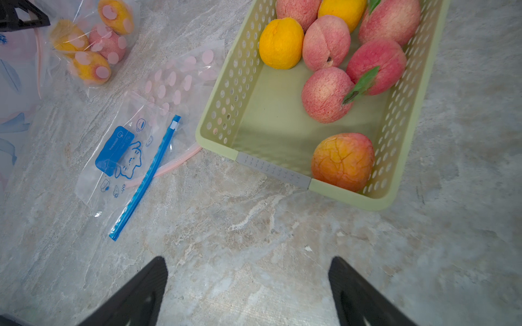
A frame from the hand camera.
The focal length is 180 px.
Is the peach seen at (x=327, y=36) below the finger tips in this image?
No.
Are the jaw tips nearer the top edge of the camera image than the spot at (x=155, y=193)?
No.
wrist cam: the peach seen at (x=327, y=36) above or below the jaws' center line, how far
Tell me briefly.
Roughly 11.9 cm up.
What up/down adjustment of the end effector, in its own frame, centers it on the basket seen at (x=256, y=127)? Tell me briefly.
That's 0.3 cm up, gripper frame.
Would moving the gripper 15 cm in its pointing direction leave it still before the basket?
Yes.
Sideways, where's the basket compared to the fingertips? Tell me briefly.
About 0.9 cm to the right, I think.
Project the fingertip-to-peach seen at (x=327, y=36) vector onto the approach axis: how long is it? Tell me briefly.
About 22.0 cm along the axis.
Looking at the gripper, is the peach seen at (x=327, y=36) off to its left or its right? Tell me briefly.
It's right for the peach seen at (x=327, y=36).
